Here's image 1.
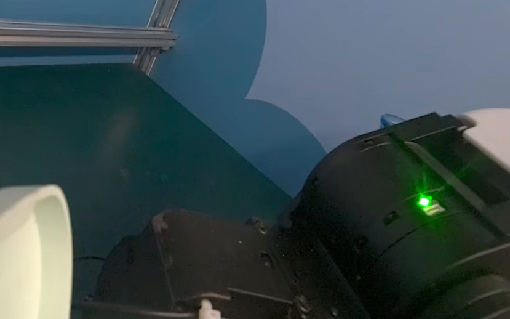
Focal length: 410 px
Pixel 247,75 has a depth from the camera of 0.858 metres.
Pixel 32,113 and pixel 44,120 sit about 0.021 metres from each other.
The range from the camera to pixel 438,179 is 0.192 metres.
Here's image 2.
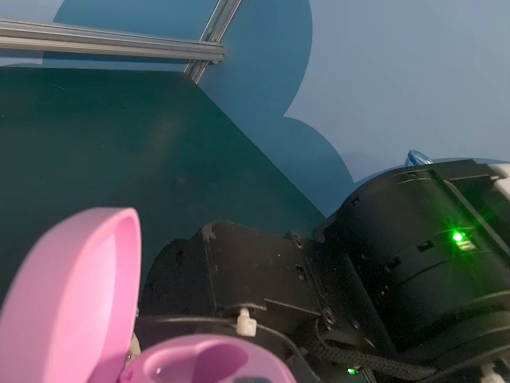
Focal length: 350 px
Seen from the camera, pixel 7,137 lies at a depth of 0.418 metres.
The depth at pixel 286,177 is 0.822 metres.
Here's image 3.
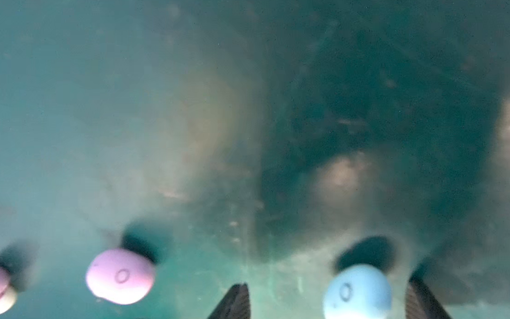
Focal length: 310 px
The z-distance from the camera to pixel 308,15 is 0.062 metres.
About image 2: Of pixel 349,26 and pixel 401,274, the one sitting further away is pixel 349,26.
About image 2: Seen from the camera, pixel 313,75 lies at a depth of 0.786 metres.
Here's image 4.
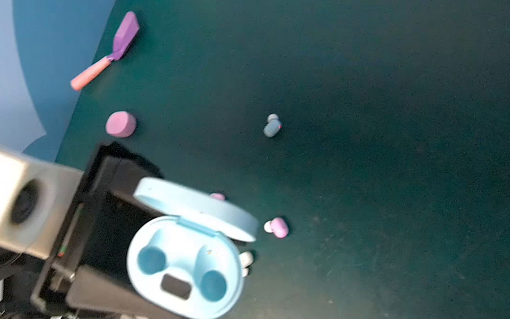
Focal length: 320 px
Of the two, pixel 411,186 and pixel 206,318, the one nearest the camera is pixel 206,318.
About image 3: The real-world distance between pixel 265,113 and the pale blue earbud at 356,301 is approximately 0.053 metres.
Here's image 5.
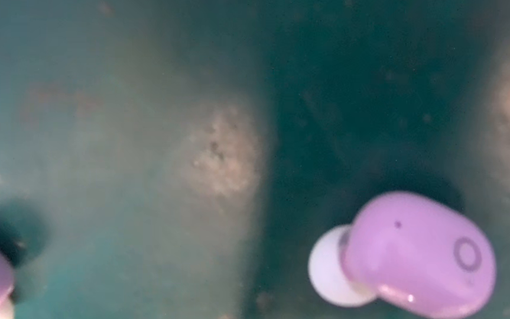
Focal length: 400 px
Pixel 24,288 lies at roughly 0.100 metres from the camera.
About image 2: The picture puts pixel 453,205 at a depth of 0.184 metres.
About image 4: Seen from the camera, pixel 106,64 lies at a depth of 0.630 metres.
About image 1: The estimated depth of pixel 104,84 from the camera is 0.755 metres.
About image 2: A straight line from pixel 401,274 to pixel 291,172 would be 0.698 metres long.
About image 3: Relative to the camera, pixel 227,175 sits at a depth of 0.096 metres.
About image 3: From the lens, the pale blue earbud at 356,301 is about 0.084 metres away.
